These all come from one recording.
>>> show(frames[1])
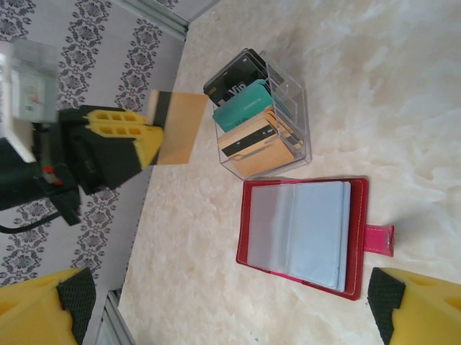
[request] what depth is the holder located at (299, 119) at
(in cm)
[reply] 31.5 cm
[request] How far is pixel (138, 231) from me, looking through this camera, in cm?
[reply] 65.9 cm
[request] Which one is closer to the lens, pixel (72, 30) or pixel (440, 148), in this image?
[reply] Pixel (440, 148)
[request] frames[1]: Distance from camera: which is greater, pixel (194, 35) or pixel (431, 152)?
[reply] Pixel (194, 35)
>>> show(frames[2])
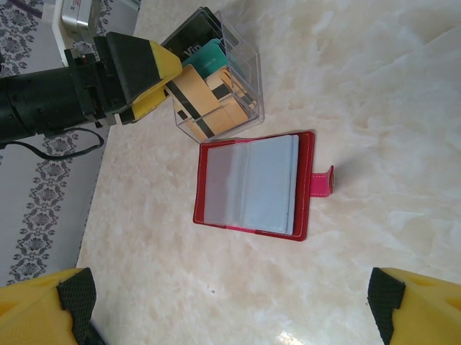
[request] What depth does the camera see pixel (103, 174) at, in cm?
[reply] 62.1 cm
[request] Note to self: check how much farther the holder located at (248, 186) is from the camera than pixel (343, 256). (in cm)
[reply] 7.5 cm
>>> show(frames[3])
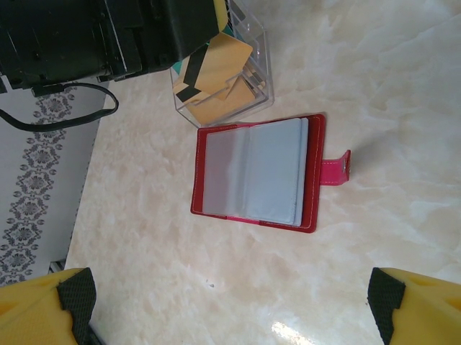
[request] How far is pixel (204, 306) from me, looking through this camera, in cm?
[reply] 30.8 cm
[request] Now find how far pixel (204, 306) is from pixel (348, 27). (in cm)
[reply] 31.0 cm
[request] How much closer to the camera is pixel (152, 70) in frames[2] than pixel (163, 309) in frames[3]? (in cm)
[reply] 10.3 cm
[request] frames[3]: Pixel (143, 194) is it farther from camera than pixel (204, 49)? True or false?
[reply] True
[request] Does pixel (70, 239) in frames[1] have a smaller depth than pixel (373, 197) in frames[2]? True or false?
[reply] False
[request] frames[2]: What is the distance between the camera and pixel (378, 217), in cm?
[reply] 21.7 cm
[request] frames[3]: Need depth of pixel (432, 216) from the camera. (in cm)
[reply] 18.3 cm
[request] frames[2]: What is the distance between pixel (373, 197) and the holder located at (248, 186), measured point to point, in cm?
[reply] 12.5 cm
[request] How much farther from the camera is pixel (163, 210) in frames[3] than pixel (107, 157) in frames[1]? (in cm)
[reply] 16.3 cm
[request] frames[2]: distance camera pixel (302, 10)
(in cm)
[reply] 30.9 cm
